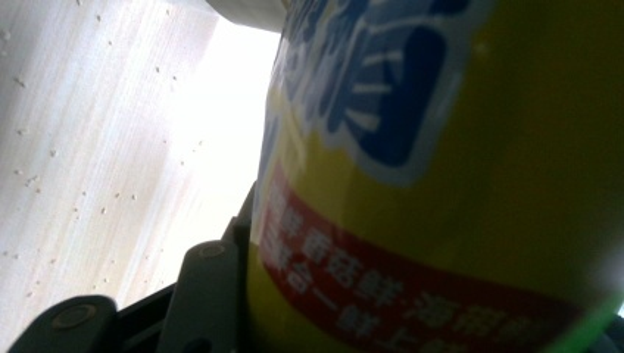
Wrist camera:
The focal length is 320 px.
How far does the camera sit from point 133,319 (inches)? 2.7 inches
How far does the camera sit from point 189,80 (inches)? 8.9 inches
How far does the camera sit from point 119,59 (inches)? 6.7 inches
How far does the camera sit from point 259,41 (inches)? 11.5 inches
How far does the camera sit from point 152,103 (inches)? 7.9 inches
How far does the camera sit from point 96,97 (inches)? 6.5 inches
